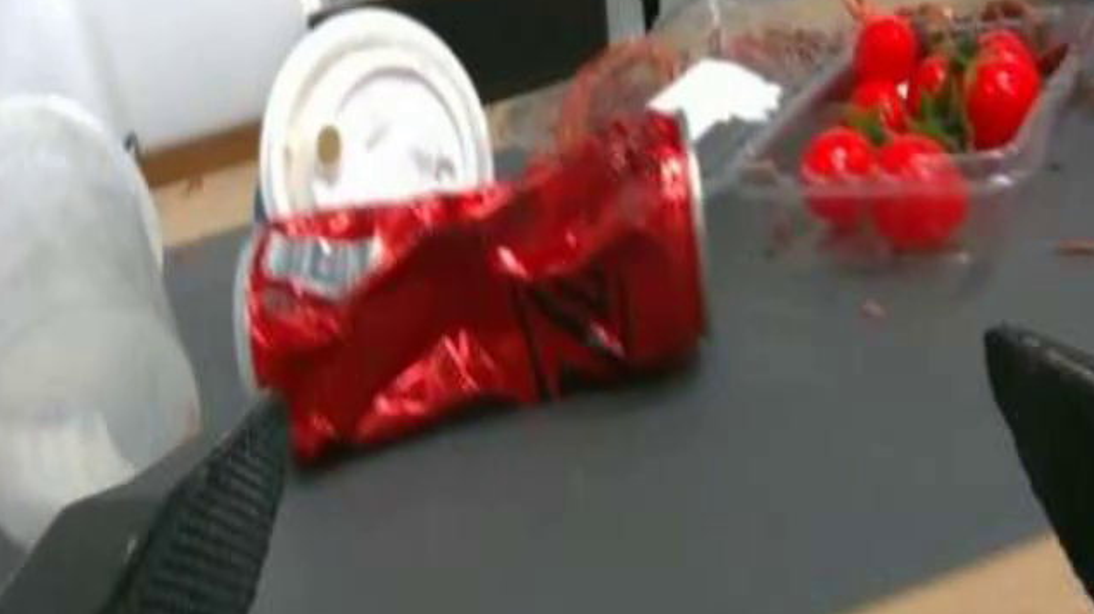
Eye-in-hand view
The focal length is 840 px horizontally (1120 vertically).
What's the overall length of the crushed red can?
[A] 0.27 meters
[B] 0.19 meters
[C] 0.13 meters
C
